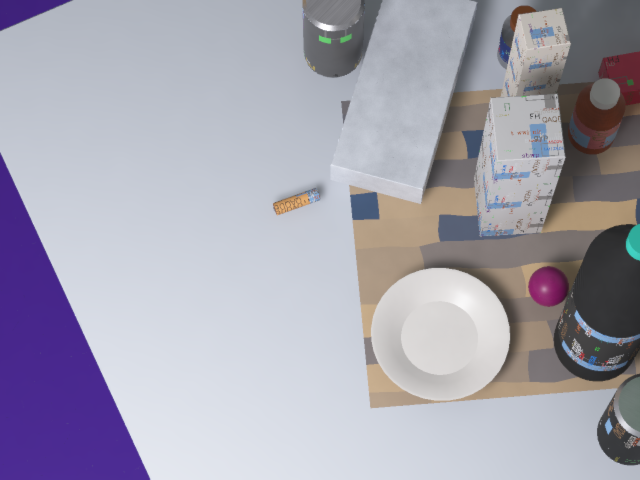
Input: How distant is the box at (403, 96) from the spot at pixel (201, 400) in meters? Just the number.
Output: 0.39
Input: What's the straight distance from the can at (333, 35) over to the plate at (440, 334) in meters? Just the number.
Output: 0.34
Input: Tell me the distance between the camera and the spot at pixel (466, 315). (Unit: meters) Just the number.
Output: 1.86
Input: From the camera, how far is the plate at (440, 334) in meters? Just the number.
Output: 1.85
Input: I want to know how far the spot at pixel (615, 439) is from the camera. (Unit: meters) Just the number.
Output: 1.75
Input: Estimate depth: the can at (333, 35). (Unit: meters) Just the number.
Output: 1.86
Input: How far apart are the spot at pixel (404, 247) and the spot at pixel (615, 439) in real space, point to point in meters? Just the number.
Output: 0.31
